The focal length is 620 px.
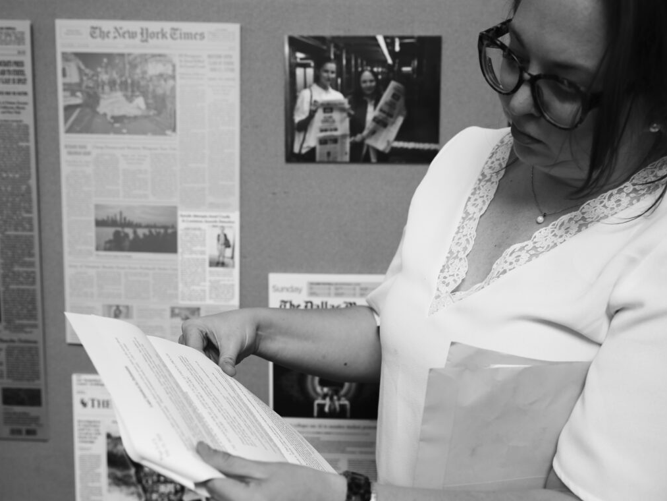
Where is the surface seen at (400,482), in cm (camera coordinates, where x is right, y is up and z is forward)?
(6, -22, 59)

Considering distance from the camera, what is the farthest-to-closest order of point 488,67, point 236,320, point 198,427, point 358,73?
point 358,73, point 236,320, point 488,67, point 198,427

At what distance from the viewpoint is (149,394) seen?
42 cm

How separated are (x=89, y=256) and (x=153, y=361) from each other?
53cm

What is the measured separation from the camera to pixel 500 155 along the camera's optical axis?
25.3 inches

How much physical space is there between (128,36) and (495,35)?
0.58 m

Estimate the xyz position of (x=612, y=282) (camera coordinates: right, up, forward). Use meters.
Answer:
(0.21, -0.02, 0.47)

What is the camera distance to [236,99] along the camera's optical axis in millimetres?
903

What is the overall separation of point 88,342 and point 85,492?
71cm

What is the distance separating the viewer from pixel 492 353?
1.66 ft

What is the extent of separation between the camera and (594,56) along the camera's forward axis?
1.44 feet

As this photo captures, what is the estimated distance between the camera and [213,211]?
94 centimetres

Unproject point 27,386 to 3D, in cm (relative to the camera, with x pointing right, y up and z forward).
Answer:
(-50, -22, 100)

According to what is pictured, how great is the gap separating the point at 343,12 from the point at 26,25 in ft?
1.52

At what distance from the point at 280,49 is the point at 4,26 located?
0.41 metres

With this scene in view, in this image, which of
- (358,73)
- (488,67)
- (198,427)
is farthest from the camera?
(358,73)

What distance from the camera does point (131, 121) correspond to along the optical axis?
92cm

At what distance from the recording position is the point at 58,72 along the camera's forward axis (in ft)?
2.98

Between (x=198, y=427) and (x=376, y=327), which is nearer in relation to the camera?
(x=198, y=427)

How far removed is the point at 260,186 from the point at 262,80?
0.15 m

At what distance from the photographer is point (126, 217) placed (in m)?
0.94

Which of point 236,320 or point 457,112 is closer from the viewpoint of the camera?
point 236,320

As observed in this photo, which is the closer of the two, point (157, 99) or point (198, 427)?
point (198, 427)
